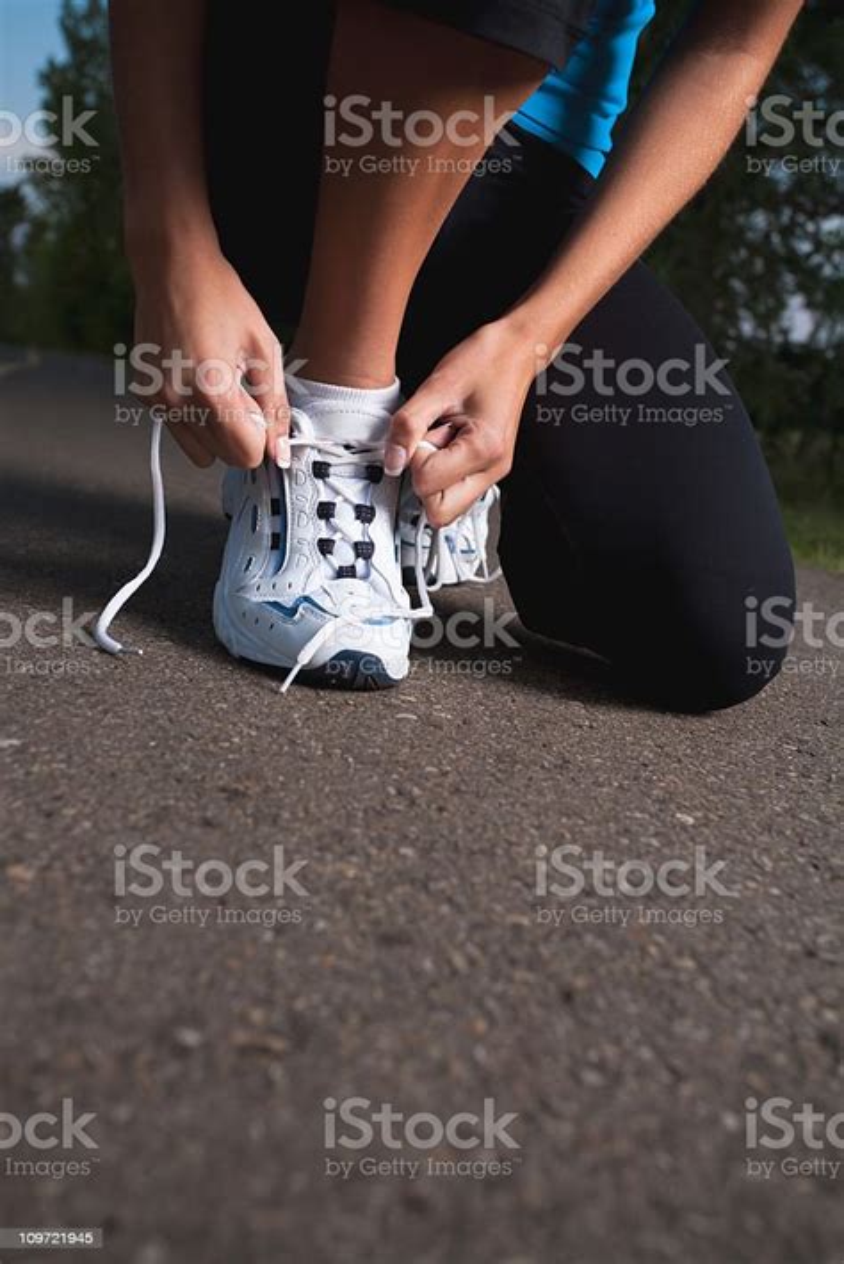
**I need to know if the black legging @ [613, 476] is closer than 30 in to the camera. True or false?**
False

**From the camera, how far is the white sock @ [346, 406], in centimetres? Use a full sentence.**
The white sock @ [346, 406] lies at roughly 99.9 cm from the camera.

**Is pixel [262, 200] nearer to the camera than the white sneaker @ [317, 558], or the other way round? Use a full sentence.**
From the camera's viewpoint, the closer of the white sneaker @ [317, 558] and pixel [262, 200] is the white sneaker @ [317, 558].

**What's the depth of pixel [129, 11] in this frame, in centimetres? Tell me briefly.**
Measured from the camera, pixel [129, 11] is 99.0 cm away.

